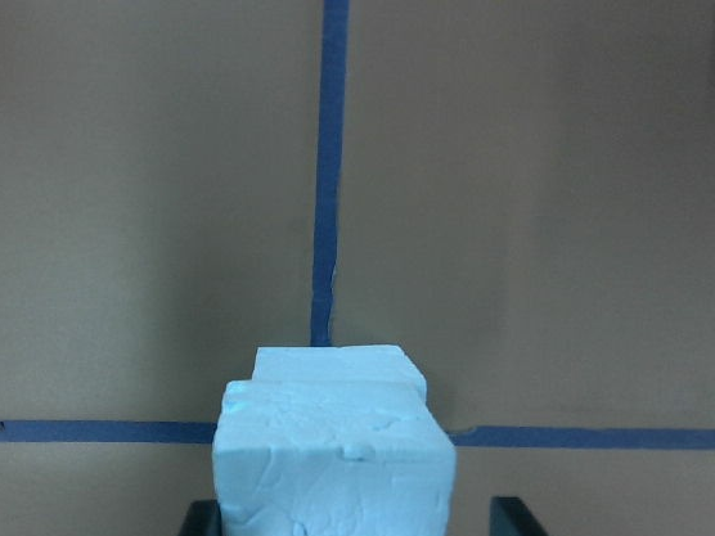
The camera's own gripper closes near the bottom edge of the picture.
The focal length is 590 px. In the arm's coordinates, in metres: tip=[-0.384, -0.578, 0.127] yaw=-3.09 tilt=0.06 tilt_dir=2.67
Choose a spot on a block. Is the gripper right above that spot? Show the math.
Block: pixel (336, 469)
Where the gripper would land: (350, 514)
Gap right in the image: about -0.004 m
Gap up in the image: about 0.013 m
Image right, in the arm's axes = (cos(yaw), sin(yaw)) = (cos(-3.09), sin(-3.09)) = (-0.999, -0.052)
Image up, in the arm's axes = (-sin(yaw), cos(yaw)) = (0.052, -0.999)
Move = gap right * image right + gap up * image up = -0.004 * (-0.999, -0.052) + 0.013 * (0.052, -0.999) = (0.005, -0.013) m
Goal = tip + move = (-0.384, -0.578) + (0.005, -0.013) = (-0.379, -0.591) m
Length of the move = sqrt(0.005^2 + (-0.013)^2) = 0.014 m
Lined up (within 0.02 m)? 0.014 < 0.02, so yes
